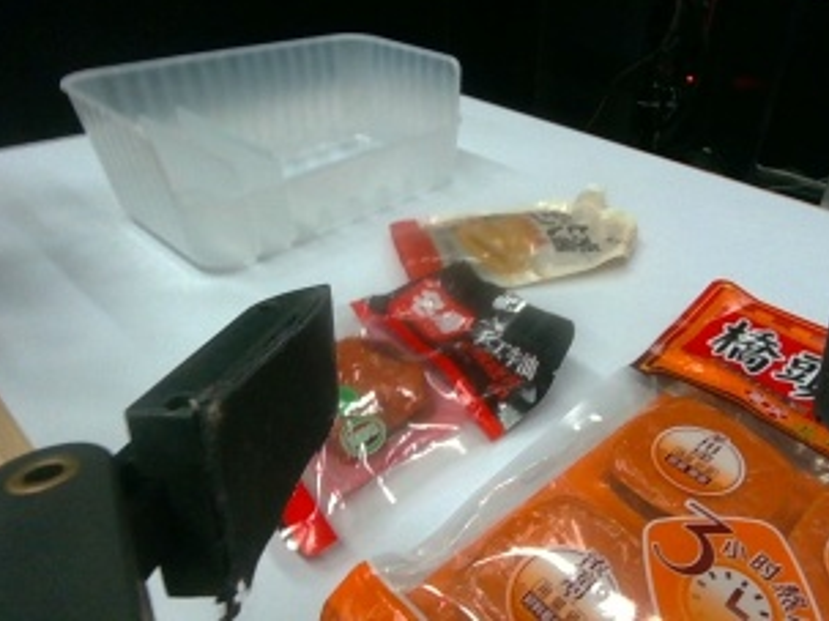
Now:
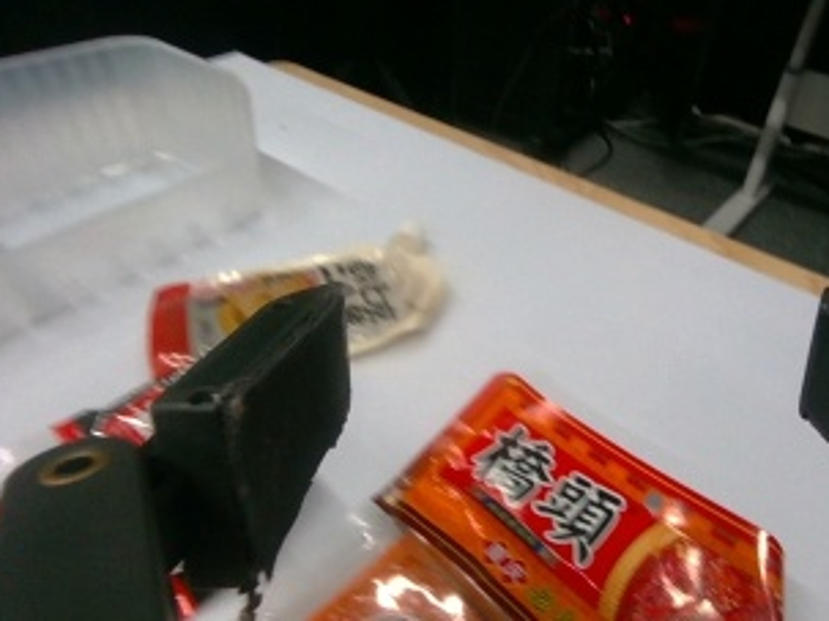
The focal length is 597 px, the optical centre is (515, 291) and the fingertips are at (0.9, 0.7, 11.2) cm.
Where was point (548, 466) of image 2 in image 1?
[776, 347]
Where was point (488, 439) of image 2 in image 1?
[717, 328]
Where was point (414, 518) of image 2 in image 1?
[678, 376]
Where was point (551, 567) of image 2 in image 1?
[802, 414]
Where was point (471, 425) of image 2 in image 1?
[701, 317]
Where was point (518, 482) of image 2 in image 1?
[753, 358]
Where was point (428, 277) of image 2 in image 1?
[622, 222]
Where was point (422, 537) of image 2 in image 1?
[692, 387]
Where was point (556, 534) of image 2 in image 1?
[798, 393]
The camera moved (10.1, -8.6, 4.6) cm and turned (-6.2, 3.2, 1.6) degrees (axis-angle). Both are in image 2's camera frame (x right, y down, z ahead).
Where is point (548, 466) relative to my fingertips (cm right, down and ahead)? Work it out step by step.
Match in image 1: (776, 347)
Lens distortion: small
With the camera's turn undone = (776, 347) rotated by (6.2, -3.2, -1.6) degrees = (737, 275)
Disparity in y = 275 − 466 = -191 px
Pixels from centre = 275 − 291 = -16 px
Depth = (focal length × move down − pixels from centre × move ahead) / disparity = (597 × (-8.6) − (-16) × 4.6) / (-191) = (-5134.2 − (-73.6)) / (-191) = -5060.6 / (-191) = 26.5 cm
Right of the camera = (x − centre x) × depth / focal length = (548 − 515) × 26.5 / 597 = 1.5 cm
Down from the camera = (y − centre y) × depth / focal length = (466 − 291) × 26.5 / 597 = 7.8 cm
From the fingertips = (right, down, depth) − fingertips = (1.5, 7.8, 26.5) − (0.9, 0.7, 11.2) = (0.6, 7.1, 15.3) cm
Between the fingers? no
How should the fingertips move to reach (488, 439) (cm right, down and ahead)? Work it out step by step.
Match in image 1: (717, 328)
Lens distortion: small
With the camera's turn undone = (717, 328) rotated by (6.2, -3.2, -1.6) degrees = (680, 258)
Disparity in x = 680 − 488 = 192 px
Pixels from centre = 680 − 515 = 165 px
Depth = (focal length × move right − pixels from centre × move ahead) / disparity = (597 × 10.1 − 165 × 4.6) / 192 = (6029.7 − 759) / 192 = 5270.7 / 192 = 27.5 cm
Right of the camera = (x − centre x) × depth / focal length = (488 − 515) × 27.5 / 597 = -1.2 cm
Down from the camera = (y − centre y) × depth / focal length = (439 − 291) × 27.5 / 597 = 6.8 cm
From the fingertips = (right, down, depth) − fingertips = (-1.2, 6.8, 27.5) − (0.9, 0.7, 11.2) = (-2.1, 6.1, 16.3) cm
Between the fingers? no
